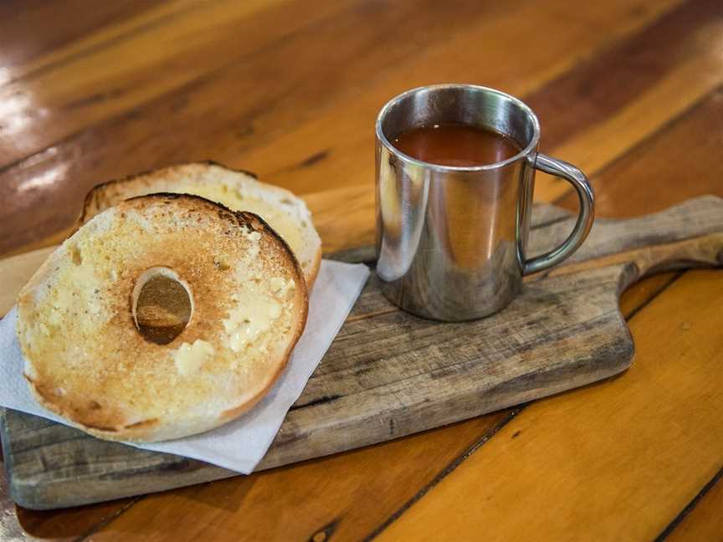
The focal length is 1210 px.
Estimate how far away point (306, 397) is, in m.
0.504
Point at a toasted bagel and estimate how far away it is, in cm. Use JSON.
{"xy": [145, 369], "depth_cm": 48.3}
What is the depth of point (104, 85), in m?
0.749
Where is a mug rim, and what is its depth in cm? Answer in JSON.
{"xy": [458, 168], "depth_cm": 49.8}
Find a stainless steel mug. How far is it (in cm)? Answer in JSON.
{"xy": [462, 207], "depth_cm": 51.1}
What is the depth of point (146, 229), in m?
0.520
